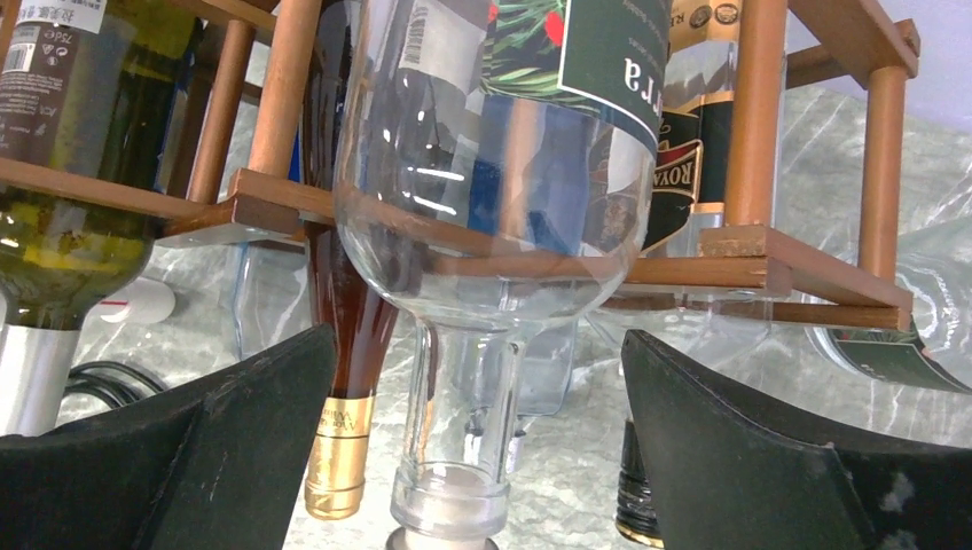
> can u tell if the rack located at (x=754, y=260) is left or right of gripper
right
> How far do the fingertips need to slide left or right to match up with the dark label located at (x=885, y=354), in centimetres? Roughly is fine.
22 to the right
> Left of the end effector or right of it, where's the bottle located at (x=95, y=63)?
left
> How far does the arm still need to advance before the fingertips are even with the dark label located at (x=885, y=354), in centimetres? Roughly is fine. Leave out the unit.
6
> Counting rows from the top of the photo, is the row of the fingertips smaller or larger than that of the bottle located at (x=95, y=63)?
larger
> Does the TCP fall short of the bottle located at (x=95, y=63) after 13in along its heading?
no
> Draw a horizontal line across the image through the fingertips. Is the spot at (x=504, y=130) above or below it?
above
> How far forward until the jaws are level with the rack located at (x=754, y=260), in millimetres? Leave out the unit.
8
